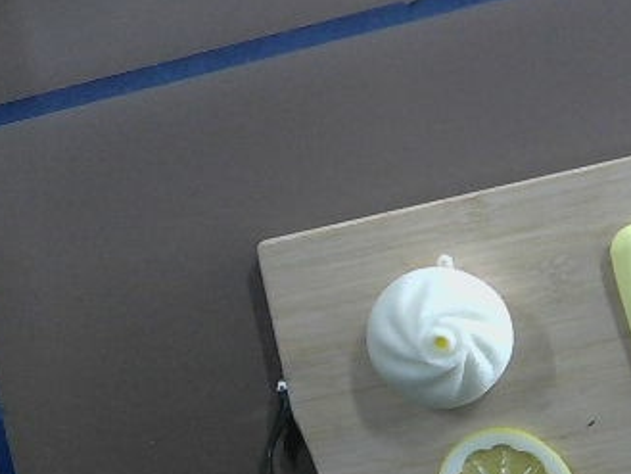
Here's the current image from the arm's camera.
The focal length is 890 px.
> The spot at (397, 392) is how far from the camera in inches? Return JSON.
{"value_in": 15.1}
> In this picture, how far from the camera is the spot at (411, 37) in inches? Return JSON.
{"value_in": 16.0}
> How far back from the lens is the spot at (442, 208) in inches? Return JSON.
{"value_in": 15.3}
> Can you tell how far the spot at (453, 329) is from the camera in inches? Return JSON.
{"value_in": 13.7}
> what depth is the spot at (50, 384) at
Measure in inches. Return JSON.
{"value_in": 16.5}
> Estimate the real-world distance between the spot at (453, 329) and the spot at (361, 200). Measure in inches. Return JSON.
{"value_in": 3.3}
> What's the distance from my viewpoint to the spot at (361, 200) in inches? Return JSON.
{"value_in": 15.9}
